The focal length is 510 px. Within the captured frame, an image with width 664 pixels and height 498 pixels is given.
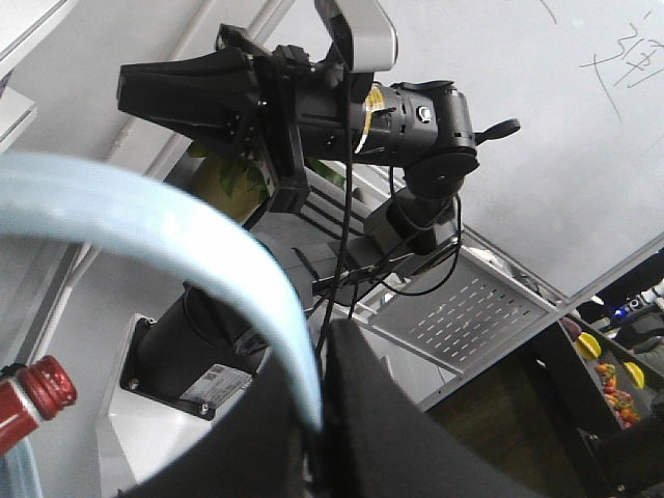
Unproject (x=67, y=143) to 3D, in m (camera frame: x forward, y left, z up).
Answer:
(1.212, 0.590, 0.192)

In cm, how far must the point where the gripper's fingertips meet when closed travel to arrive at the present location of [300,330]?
3.6

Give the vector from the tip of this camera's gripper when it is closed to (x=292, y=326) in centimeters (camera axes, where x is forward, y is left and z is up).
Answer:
(-3.5, 0.5, 1.3)

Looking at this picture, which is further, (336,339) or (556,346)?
(556,346)

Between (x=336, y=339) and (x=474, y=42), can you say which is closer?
(x=336, y=339)

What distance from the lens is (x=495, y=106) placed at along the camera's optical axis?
0.974 meters

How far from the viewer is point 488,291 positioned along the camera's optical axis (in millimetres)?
1246

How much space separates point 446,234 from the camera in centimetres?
57.4

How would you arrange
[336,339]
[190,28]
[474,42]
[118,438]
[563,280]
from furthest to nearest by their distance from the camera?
[563,280], [190,28], [474,42], [118,438], [336,339]

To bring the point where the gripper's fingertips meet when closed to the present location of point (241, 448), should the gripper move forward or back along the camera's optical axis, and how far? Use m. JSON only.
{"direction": "back", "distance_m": 0.053}

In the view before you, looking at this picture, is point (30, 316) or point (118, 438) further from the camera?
point (30, 316)

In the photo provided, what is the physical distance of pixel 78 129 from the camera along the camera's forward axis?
3.907ft

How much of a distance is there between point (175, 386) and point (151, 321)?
77 mm

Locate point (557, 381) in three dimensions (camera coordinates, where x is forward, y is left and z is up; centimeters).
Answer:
(132.1, -61.5, -40.2)

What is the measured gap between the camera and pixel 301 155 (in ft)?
1.030

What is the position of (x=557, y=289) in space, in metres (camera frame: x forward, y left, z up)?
(1.253, -0.584, -0.159)

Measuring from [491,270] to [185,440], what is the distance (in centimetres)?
92.3

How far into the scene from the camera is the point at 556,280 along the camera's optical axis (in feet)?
4.059

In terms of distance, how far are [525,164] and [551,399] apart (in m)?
0.652

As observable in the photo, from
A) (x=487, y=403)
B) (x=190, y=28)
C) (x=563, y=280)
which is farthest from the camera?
(x=487, y=403)

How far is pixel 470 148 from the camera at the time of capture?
40.8cm

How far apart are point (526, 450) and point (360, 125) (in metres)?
1.250

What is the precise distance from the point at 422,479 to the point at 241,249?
4.0 centimetres

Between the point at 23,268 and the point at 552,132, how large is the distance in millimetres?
1211

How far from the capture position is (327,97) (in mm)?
341

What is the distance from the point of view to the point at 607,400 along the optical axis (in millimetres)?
1242

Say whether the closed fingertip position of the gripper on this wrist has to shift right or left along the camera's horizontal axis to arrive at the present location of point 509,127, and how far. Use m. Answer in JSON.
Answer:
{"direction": "right", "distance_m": 0.166}
